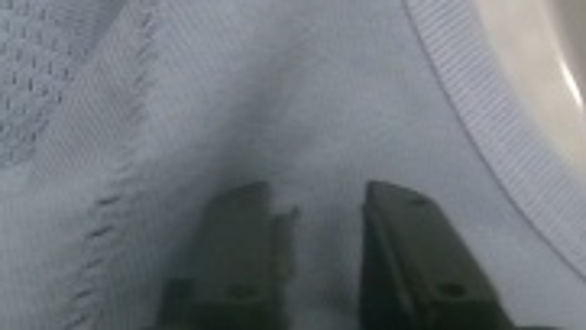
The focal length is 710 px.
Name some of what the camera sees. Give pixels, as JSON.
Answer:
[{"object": "garment", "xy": [293, 8]}]

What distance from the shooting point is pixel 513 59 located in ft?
0.64

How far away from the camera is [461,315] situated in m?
0.08

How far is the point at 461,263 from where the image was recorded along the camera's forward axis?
0.275ft

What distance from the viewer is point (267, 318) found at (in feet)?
0.25

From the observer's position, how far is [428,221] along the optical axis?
0.09 m
